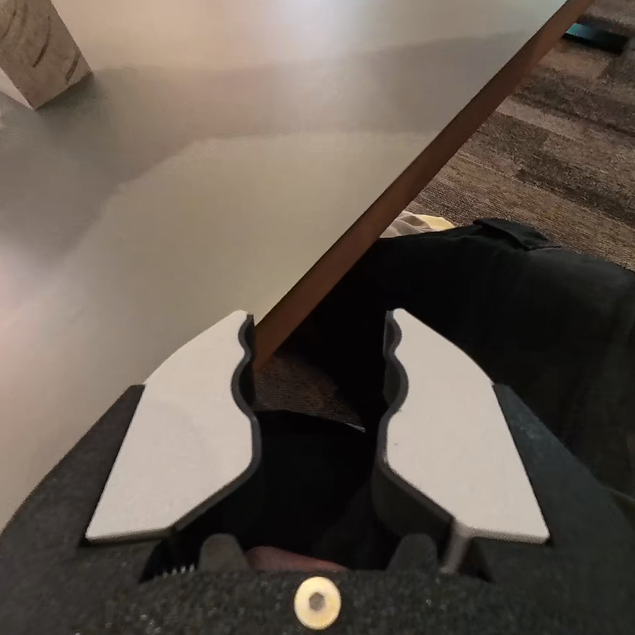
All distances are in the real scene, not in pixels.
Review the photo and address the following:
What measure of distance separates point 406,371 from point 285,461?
0.666 feet

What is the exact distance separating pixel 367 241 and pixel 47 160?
0.666 ft

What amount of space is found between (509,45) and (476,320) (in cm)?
18.1

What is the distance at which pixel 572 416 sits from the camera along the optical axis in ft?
0.788

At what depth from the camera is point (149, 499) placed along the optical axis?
64 mm

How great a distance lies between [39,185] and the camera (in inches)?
9.02

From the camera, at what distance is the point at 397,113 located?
22.7 cm

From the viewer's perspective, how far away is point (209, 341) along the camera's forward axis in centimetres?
10.7

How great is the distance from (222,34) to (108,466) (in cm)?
32.5

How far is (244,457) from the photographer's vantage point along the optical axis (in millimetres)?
72

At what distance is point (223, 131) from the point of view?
0.775 feet

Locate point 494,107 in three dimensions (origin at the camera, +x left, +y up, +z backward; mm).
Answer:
(-117, 136, -254)

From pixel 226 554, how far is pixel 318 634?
1.8 cm

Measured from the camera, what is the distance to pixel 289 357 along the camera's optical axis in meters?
0.944

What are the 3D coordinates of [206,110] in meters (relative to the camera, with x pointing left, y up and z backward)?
(0.070, 0.129, -0.248)

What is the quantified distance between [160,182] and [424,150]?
0.148 m

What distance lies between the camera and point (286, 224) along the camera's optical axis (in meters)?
0.194

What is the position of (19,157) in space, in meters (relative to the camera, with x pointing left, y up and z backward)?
(0.185, 0.098, -0.245)
